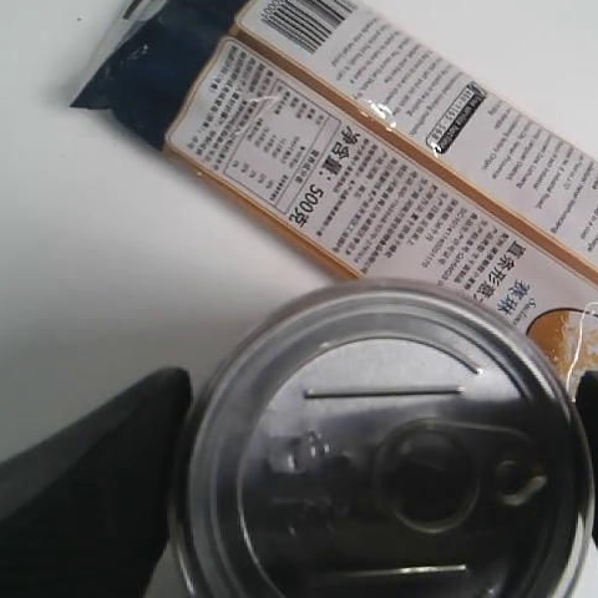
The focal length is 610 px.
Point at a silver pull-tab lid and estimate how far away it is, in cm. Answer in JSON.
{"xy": [385, 445], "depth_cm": 10.3}
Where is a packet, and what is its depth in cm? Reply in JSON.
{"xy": [380, 158], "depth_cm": 21.1}
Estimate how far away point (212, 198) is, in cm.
22.7
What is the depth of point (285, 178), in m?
0.218
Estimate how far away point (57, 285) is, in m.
0.220
